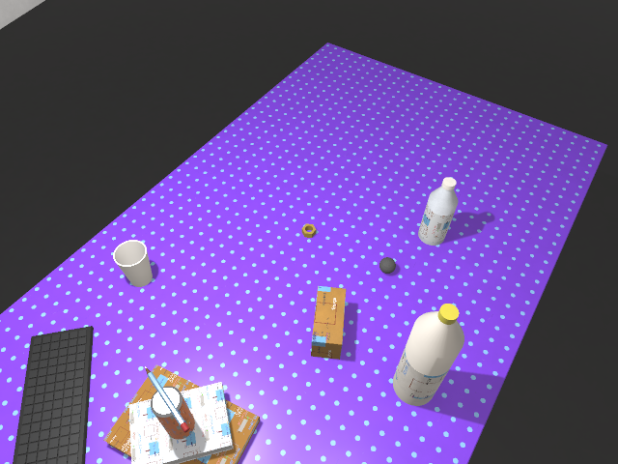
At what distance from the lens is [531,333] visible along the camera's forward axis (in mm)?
2058

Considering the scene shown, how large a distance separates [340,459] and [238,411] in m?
0.218

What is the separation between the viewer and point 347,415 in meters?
0.989

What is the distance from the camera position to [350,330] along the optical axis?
1.107 metres

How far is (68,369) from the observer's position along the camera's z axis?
1.019 metres

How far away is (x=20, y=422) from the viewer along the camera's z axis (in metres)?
0.953

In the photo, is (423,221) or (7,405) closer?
(7,405)

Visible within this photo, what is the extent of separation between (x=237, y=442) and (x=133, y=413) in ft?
0.677

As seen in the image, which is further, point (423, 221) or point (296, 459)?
point (423, 221)

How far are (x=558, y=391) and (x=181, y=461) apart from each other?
157.7 cm

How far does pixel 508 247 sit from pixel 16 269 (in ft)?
6.830

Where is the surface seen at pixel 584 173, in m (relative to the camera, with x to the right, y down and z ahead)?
(0.799, -0.169, 1.432)

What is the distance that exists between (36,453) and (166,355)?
0.293 meters

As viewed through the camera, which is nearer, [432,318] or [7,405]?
[432,318]

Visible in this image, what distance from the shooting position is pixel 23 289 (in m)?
2.146

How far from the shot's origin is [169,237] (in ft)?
4.143

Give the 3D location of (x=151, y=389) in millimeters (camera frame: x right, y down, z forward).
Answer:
(-322, 320, 990)

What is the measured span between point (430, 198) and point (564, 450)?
4.016 ft

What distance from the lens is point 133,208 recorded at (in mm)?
1323

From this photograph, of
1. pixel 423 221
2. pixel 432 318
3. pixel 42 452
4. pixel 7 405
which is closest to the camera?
pixel 432 318

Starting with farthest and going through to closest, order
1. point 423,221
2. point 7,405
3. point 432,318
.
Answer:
point 423,221
point 7,405
point 432,318

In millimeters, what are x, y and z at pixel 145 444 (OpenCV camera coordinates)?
(-303, 392, 898)

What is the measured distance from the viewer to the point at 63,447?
3.033 feet
